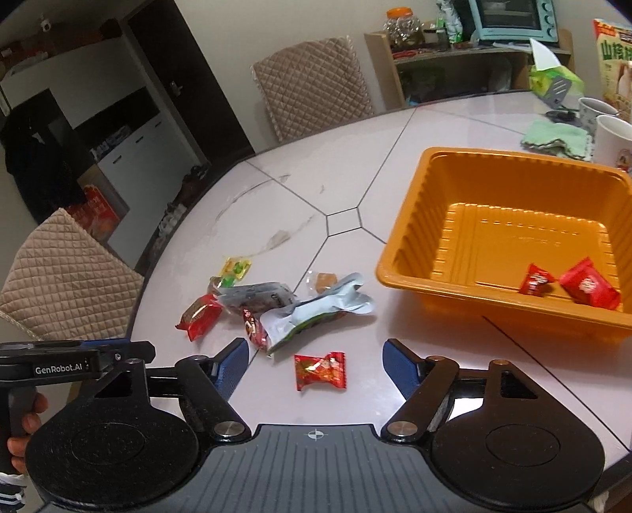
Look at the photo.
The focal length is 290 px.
From where the camera is, is the point at (407, 103) the more distant one compared to the point at (88, 235)? Answer yes or no. yes
nearer the camera? the point at (177, 339) or the point at (209, 209) point at (177, 339)
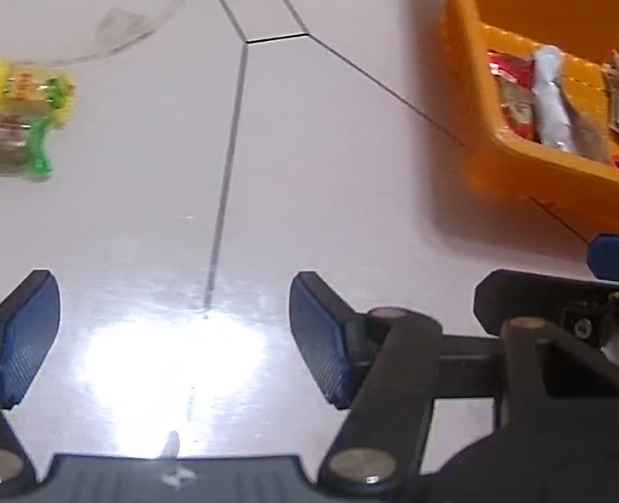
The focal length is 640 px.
From where the camera is, is the point at (239, 118) the more distant one compared to the point at (370, 10)? Answer yes or no. no
nearer the camera? the point at (226, 14) or the point at (153, 197) point at (153, 197)
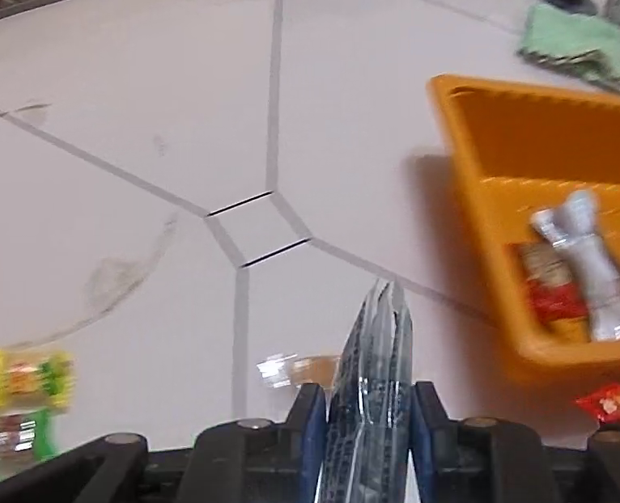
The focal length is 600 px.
From where the camera is, is the point at (520, 113) the more distant one compared to the point at (300, 488)? Answer yes or no. yes
nearer the camera? the point at (393, 25) or the point at (279, 383) point at (279, 383)
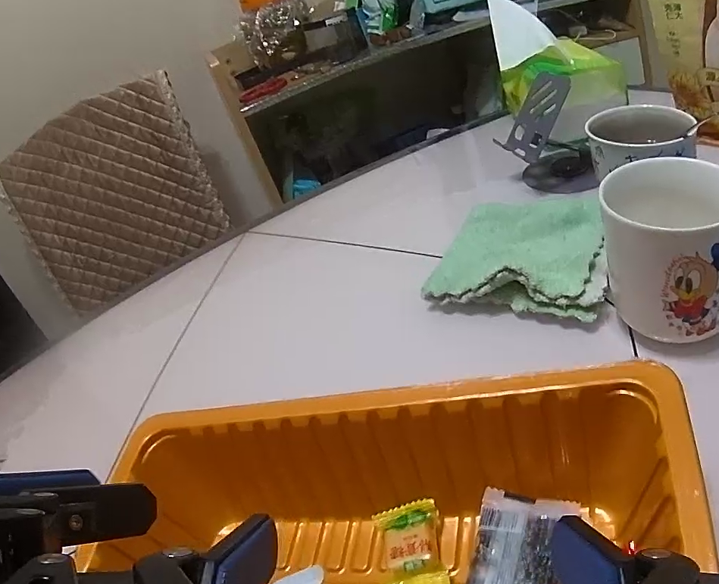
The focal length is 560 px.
From where the camera is, is the point at (4, 335) the more distant one compared to the point at (189, 266)? Answer yes or no. yes
nearer the camera? the point at (536, 396) or the point at (236, 192) point at (536, 396)
